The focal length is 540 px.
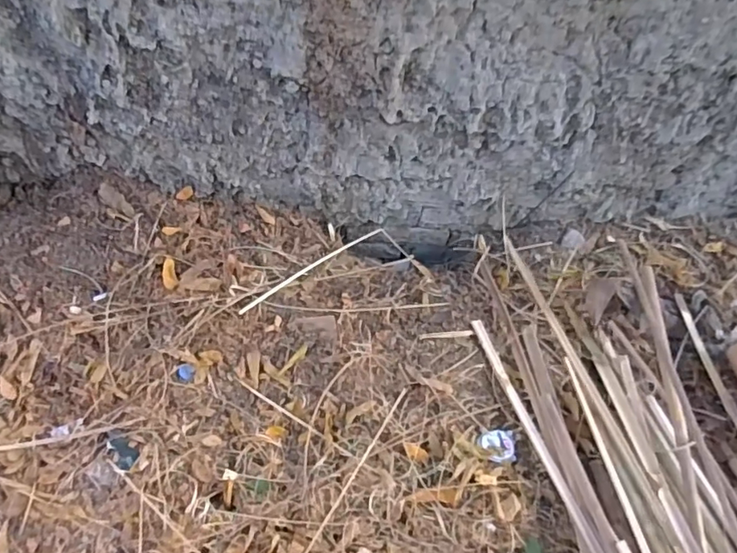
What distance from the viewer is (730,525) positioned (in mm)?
721

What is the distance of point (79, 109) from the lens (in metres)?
0.828

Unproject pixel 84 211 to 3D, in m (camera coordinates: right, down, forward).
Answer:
(-0.475, -0.108, 0.893)

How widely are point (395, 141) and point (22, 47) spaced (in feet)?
1.838

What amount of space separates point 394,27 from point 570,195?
45.9cm

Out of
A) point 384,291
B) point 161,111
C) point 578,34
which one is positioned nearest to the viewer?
point 578,34

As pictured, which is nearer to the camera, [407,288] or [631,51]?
[631,51]

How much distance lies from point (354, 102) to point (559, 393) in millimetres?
557

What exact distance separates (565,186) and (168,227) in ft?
2.302

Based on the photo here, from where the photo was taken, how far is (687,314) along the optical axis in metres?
0.917

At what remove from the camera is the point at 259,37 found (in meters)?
0.752

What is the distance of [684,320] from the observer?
913 mm

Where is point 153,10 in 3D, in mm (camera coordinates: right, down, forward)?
(-291, -361, 724)

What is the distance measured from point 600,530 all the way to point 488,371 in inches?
10.33

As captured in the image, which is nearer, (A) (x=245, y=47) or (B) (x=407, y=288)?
(A) (x=245, y=47)

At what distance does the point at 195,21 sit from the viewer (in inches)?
29.01

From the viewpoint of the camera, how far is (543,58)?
78.6 cm

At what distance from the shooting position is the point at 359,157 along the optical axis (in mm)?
912

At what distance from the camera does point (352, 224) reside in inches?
40.79

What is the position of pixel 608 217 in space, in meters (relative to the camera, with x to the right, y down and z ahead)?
(0.457, -0.112, 1.030)

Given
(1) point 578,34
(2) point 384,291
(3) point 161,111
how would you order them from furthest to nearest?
(2) point 384,291, (3) point 161,111, (1) point 578,34

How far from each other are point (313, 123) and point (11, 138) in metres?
0.500
